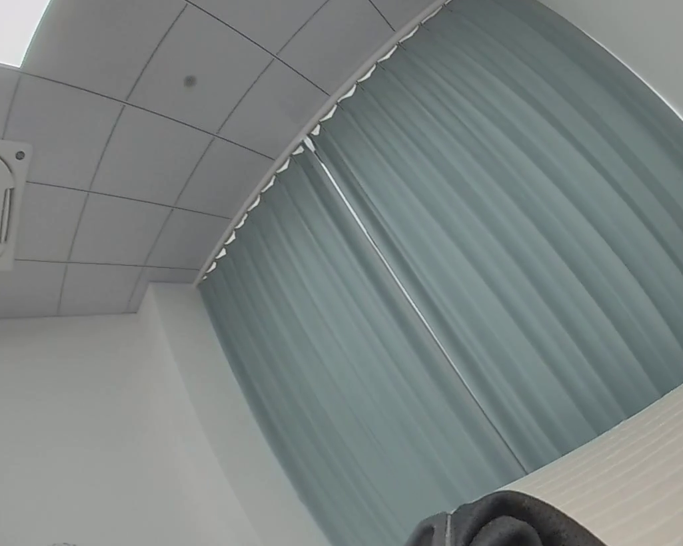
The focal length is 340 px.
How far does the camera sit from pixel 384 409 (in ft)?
6.285

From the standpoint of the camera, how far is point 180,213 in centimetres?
258.4

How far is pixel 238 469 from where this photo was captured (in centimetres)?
224.6

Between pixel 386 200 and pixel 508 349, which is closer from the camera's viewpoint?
pixel 508 349

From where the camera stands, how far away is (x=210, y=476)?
2.237 m

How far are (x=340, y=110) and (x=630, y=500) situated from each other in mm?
2583

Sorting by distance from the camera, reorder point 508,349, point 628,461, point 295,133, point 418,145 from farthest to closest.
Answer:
1. point 295,133
2. point 418,145
3. point 508,349
4. point 628,461

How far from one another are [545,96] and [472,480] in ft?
6.918

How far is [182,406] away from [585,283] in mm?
2748

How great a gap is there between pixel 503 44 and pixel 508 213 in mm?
1053

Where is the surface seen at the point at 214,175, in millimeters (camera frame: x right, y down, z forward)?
(-896, -683, 2479)

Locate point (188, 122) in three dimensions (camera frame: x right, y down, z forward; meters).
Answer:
(-0.945, -0.901, 2.066)

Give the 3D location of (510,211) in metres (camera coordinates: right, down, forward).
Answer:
(0.813, -0.332, 1.581)

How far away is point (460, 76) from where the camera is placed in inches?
72.81

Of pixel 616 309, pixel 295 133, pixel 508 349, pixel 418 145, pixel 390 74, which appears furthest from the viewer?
pixel 295 133

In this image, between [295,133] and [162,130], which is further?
[295,133]

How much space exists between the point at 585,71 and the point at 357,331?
1941 millimetres

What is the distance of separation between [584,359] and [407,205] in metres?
1.255

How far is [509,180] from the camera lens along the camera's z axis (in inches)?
63.11

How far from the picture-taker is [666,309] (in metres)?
1.061

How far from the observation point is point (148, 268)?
9.206 ft

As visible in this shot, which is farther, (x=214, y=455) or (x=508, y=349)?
(x=214, y=455)

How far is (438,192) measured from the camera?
6.043 feet
